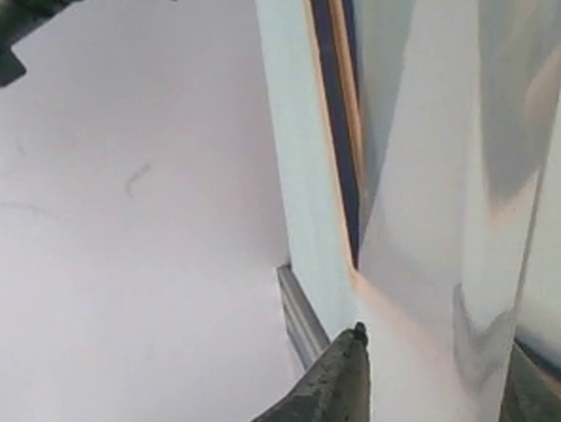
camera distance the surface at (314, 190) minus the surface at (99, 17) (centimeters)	-13.9
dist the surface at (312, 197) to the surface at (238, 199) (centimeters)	22.9
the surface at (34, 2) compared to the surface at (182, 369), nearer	surface at (34, 2)
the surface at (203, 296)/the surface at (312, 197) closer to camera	surface at (312, 197)
